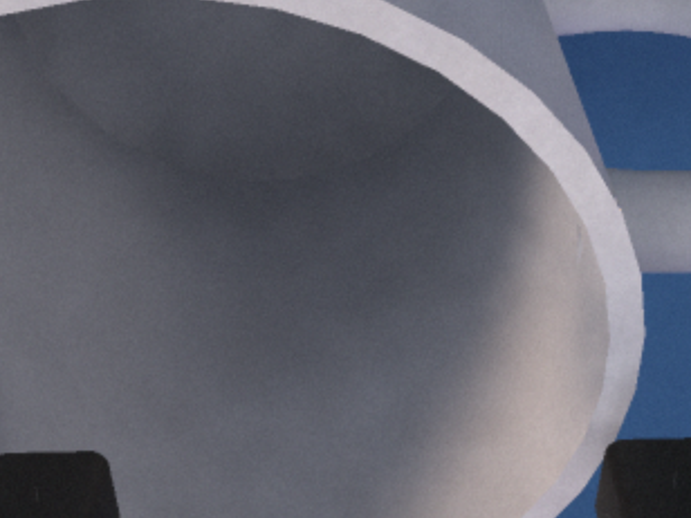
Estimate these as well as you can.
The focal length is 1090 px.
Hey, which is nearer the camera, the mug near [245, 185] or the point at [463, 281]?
The point at [463, 281], by the look of it.
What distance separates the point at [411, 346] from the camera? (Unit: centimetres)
It's 14.1 cm away.
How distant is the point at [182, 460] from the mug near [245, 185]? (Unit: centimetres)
They're about 6.0 cm apart.
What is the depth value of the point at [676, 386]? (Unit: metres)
Close to 0.221 m.
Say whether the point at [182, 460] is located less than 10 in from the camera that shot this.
Yes
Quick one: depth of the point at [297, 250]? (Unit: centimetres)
Maybe 16.8 cm.
